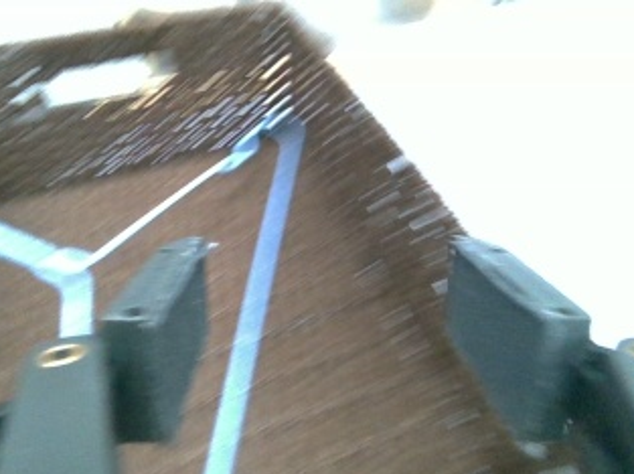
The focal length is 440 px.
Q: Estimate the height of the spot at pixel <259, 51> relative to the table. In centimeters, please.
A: 9.1
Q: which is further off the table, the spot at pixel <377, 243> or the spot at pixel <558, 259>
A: spot at pixel <377, 243>
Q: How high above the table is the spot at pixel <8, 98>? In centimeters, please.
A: 9.2
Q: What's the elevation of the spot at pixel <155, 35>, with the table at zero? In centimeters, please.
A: 11.6
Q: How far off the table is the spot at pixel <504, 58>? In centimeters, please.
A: 0.0
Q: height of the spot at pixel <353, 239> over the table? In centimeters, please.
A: 2.2
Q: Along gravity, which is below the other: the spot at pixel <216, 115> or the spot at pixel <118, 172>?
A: spot at pixel <118, 172>
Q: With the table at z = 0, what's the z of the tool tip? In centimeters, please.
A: 16.0
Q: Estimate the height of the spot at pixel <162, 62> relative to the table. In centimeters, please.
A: 9.7
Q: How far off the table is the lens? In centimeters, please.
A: 25.2
